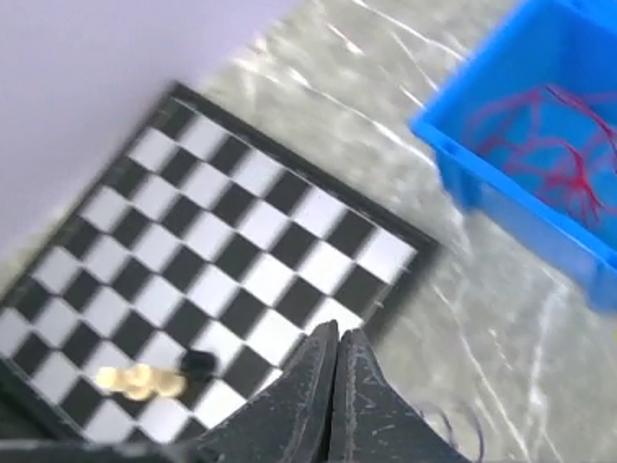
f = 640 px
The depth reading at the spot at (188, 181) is 23.8 inches.
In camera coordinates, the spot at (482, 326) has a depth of 19.6 inches.
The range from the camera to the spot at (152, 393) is 21.2 inches.
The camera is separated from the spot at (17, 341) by 23.6 inches.
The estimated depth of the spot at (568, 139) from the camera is 20.7 inches.
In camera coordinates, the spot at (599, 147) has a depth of 20.3 inches.
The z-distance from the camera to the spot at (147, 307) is 22.4 inches.
